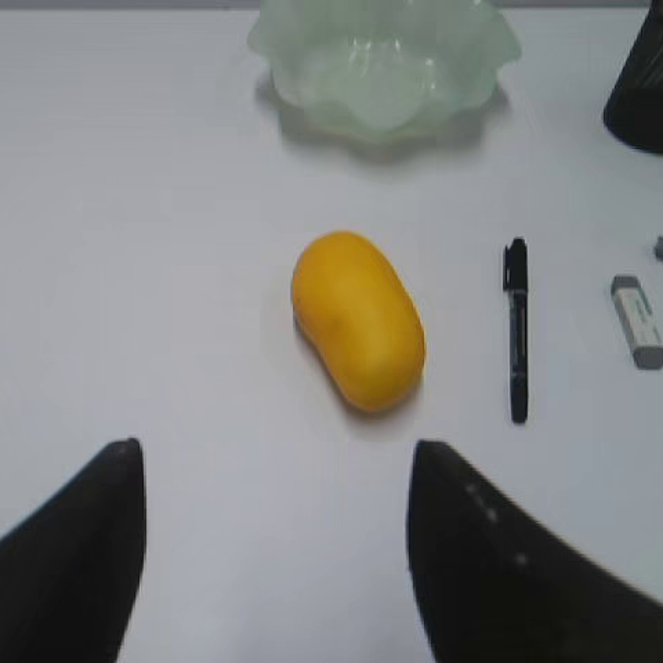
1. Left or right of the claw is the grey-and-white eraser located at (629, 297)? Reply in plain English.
That's right.
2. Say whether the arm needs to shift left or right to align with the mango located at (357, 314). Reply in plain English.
Right.
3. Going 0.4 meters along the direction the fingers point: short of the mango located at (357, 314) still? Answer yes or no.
no
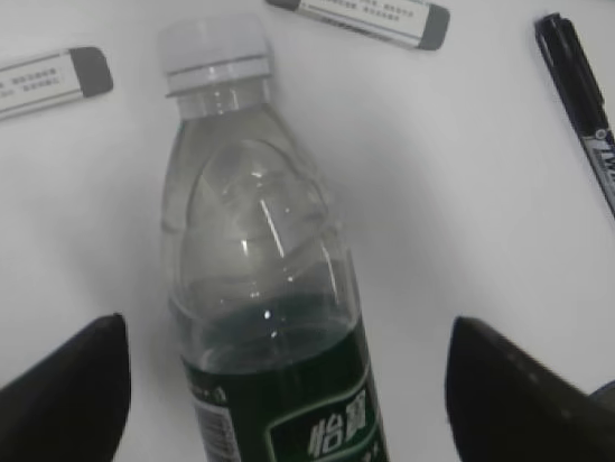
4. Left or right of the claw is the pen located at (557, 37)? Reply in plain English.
That's right.
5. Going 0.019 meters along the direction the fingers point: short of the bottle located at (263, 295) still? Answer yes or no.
yes
